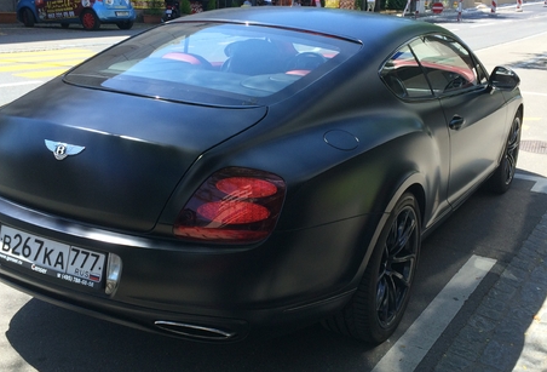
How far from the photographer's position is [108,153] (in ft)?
8.85

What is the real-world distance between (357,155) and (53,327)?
172 cm

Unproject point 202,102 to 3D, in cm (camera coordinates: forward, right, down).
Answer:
(297, -30, -36)

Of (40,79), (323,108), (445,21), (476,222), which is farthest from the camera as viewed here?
(445,21)

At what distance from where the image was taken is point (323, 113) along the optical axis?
3.05 metres

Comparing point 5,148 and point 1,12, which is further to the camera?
point 1,12

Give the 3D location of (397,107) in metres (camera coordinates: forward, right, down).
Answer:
(3.52, 0.64, -0.41)

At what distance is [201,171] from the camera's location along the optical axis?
2.59 meters

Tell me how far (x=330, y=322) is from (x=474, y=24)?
3375 cm

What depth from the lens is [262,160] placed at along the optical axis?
8.71ft

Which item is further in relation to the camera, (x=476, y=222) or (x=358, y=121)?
(x=476, y=222)

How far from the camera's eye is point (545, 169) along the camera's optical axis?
22.9 ft

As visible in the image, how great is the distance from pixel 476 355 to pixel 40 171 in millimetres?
2191

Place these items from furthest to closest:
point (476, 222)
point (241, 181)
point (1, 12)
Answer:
point (1, 12)
point (476, 222)
point (241, 181)

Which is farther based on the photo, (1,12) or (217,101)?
(1,12)

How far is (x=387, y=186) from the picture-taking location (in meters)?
3.12

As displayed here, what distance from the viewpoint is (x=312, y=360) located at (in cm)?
323

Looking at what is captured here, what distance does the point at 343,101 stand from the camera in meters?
3.18

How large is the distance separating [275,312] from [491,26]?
34124mm

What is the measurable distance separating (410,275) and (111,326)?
5.06 ft

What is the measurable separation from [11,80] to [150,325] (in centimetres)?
919

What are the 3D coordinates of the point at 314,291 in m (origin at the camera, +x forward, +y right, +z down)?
(2.79, 0.16, 0.43)

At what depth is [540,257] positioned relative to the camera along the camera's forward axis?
4.66 m
